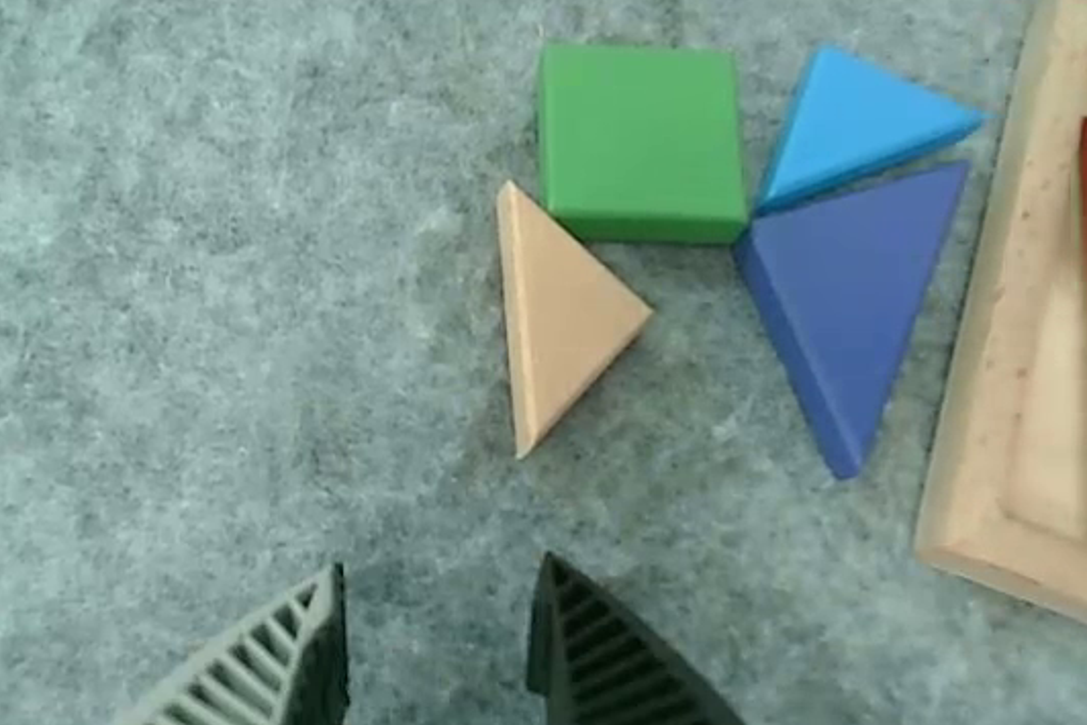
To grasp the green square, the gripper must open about 0.04 meters.
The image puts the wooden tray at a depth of 0.16 meters.
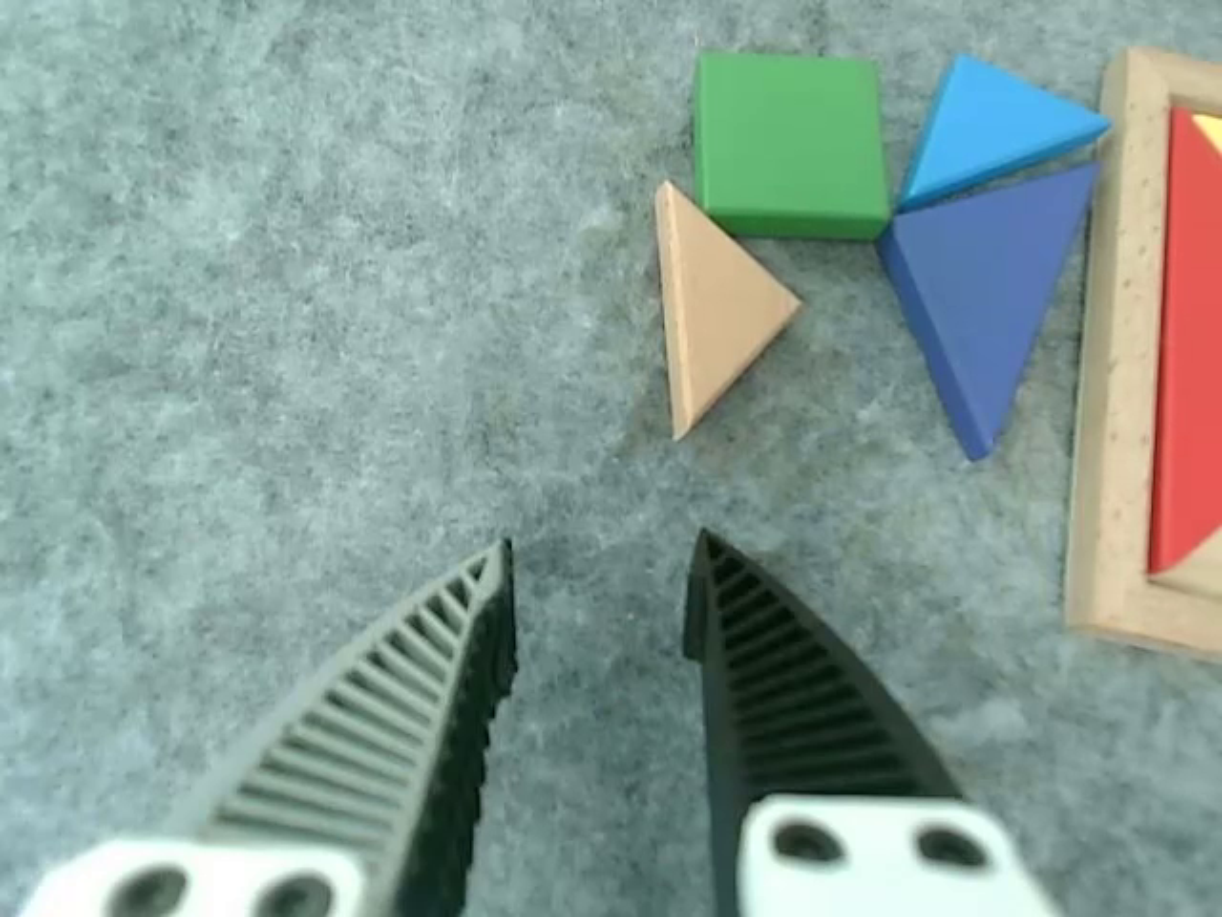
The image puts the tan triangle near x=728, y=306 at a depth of 0.15 meters.
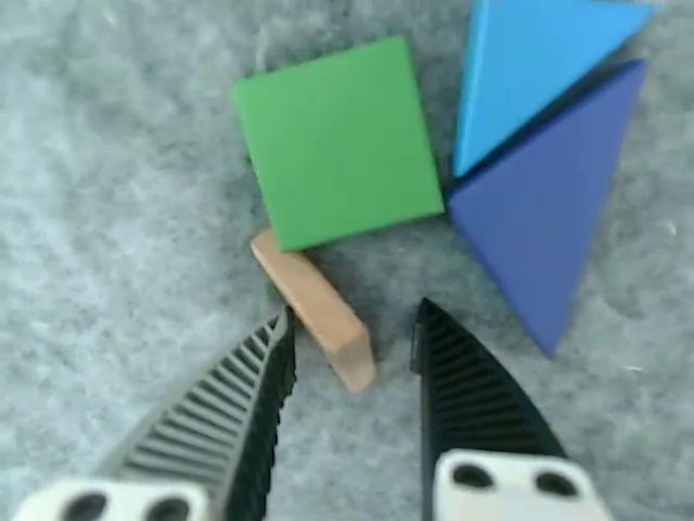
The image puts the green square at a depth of 0.10 meters.
